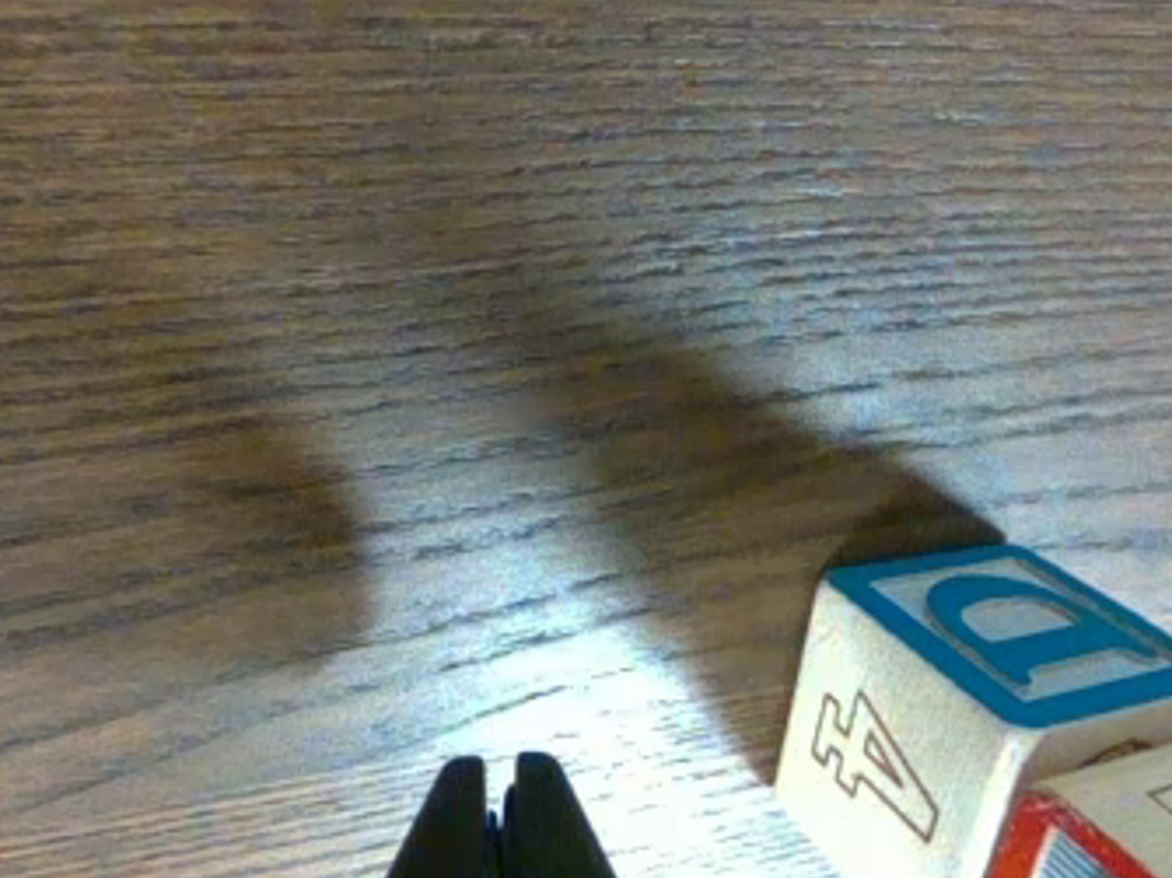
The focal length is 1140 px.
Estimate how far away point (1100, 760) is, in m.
0.10
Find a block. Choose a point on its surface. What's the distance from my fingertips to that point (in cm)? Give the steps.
Where the fingertips would meet: at (498, 816), depth ≈ 9.5 cm
Block: at (984, 676), depth ≈ 10.8 cm
Forward = object depth - fingertip depth = 10.8 - 9.5 = 1.3 cm
Right of the fingertips ≈ 4.6 cm
Down from the fingertips ≈ -0.9 cm
Straight-line distance = √(forward² + right² + down²) = √(1.3² + 4.6² + (-0.9)²) = 4.9 cm
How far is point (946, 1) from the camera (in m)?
0.10
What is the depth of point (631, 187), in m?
0.10
